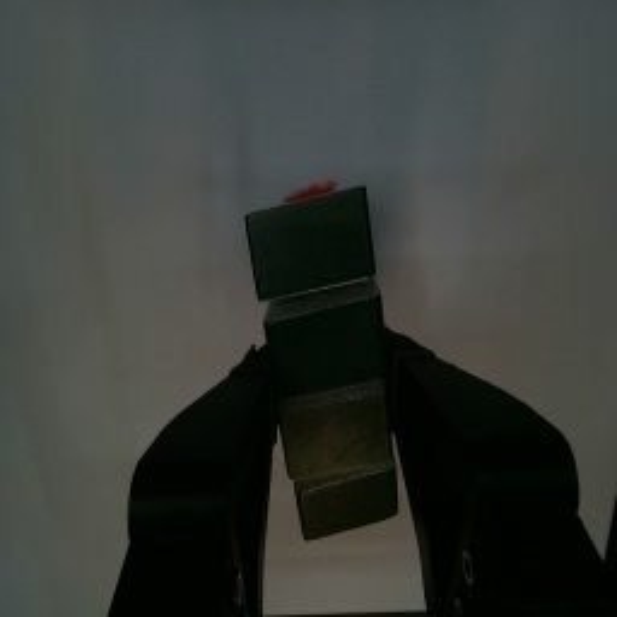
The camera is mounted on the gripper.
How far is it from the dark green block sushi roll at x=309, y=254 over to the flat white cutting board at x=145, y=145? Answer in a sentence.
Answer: From the dark green block sushi roll at x=309, y=254 to the flat white cutting board at x=145, y=145 it is 9.9 centimeters.
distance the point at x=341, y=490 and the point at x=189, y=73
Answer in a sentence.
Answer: As the crow flies, the point at x=341, y=490 to the point at x=189, y=73 is 13.9 centimeters.
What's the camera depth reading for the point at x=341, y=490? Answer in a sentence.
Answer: Measured from the camera, the point at x=341, y=490 is 11.5 centimeters away.
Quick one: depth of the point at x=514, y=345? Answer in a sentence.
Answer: Looking through the camera, the point at x=514, y=345 is about 18.0 centimeters away.
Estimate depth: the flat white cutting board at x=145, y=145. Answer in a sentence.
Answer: In camera coordinates, the flat white cutting board at x=145, y=145 has a depth of 16.7 centimeters.
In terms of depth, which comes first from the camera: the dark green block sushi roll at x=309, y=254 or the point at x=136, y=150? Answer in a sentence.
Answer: Out of the dark green block sushi roll at x=309, y=254 and the point at x=136, y=150, closest to the camera is the dark green block sushi roll at x=309, y=254.
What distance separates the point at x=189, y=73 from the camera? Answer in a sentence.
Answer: The camera sees the point at x=189, y=73 at a depth of 15.9 centimeters.
